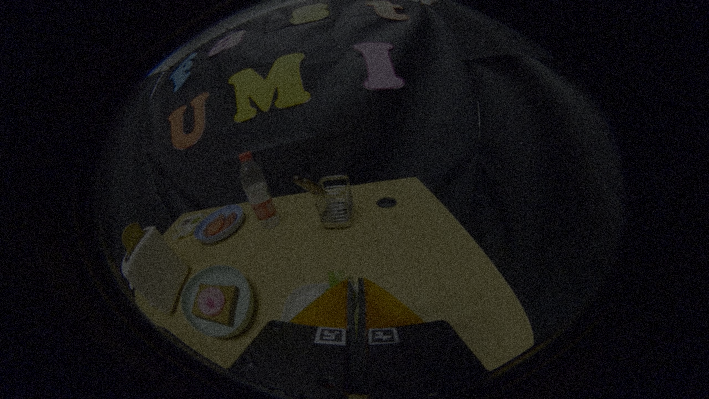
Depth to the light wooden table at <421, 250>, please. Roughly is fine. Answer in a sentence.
It's 0.32 m away.
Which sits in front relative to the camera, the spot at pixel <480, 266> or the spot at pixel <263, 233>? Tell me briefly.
Should be the spot at pixel <480, 266>.
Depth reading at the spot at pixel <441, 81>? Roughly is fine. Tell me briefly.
About 0.51 m.
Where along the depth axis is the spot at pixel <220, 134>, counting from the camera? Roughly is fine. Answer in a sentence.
That's 0.56 m.
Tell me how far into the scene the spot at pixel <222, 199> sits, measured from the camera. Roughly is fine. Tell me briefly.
Maybe 0.70 m.
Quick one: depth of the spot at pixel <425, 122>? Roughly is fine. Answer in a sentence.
The spot at pixel <425, 122> sits about 0.65 m away.
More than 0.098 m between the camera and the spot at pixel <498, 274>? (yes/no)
yes
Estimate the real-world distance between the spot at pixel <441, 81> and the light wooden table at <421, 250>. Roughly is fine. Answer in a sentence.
I'd say 0.75 m.
